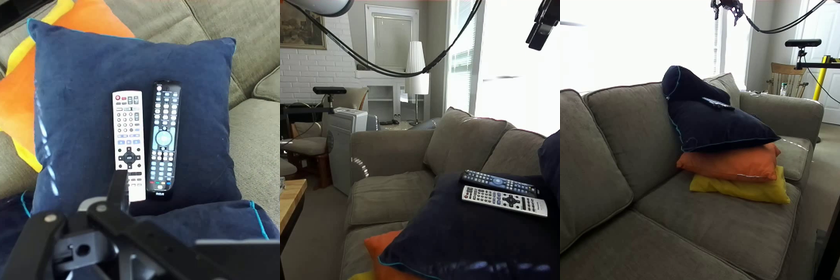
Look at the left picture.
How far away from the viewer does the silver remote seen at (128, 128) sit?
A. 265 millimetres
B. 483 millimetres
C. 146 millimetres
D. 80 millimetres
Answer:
B
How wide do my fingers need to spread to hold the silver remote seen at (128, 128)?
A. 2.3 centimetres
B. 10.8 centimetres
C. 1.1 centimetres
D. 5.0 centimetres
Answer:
D
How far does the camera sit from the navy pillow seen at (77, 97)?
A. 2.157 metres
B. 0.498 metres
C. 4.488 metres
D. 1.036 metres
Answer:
B
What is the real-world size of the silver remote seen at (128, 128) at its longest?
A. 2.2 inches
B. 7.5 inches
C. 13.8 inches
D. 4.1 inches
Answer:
B
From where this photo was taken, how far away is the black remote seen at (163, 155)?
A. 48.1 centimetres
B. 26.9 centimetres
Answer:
A
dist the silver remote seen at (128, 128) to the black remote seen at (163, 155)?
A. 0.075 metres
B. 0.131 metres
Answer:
A
